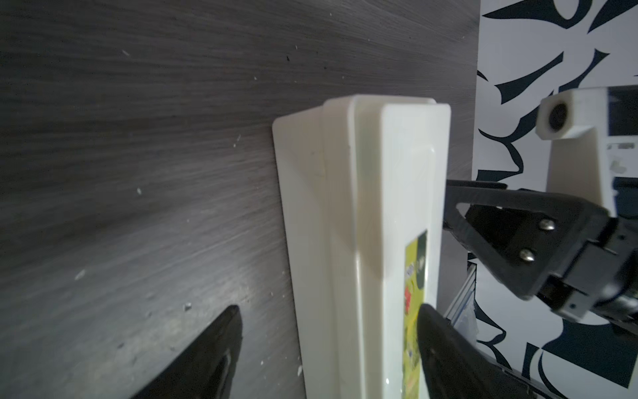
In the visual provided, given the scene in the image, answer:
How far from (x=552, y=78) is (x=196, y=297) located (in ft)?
2.203

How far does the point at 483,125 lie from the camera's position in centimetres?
51.9

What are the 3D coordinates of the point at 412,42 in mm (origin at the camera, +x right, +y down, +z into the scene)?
(114, -180, 286)

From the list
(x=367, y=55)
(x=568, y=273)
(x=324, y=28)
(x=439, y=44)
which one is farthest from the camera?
(x=439, y=44)

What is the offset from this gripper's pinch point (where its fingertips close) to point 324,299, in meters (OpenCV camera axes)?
(0.001, 0.019, 0.060)

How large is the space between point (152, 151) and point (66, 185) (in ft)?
0.114

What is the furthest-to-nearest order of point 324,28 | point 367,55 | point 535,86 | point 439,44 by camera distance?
point 535,86 > point 439,44 > point 367,55 > point 324,28

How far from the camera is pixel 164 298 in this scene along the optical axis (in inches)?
5.05

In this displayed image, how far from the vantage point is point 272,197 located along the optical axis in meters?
0.168

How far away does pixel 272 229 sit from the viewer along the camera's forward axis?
0.562 ft

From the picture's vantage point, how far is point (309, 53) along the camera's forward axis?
178mm

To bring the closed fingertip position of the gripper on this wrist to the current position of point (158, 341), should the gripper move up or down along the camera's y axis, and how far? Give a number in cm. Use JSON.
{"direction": "down", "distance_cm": 3.0}

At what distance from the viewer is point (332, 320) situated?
15.4cm

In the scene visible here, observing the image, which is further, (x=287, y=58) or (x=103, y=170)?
(x=287, y=58)

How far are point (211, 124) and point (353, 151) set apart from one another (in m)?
0.089

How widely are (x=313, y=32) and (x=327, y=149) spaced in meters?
0.115

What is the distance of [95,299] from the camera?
0.356ft

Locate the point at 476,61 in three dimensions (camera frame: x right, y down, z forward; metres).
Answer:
(0.327, -0.262, 0.474)

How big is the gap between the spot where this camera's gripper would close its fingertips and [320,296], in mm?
66

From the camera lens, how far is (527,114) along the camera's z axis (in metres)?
0.472

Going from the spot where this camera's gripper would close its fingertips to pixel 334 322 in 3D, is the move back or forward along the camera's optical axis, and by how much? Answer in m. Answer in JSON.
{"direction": "forward", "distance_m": 0.056}

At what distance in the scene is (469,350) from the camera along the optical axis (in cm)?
6.9

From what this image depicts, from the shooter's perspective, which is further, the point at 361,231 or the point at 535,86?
the point at 535,86

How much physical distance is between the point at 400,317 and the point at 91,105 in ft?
0.608

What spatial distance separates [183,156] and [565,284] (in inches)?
9.39

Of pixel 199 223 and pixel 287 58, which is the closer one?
pixel 199 223

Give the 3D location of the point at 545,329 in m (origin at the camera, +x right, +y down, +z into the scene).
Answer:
(0.545, 0.315, 0.546)
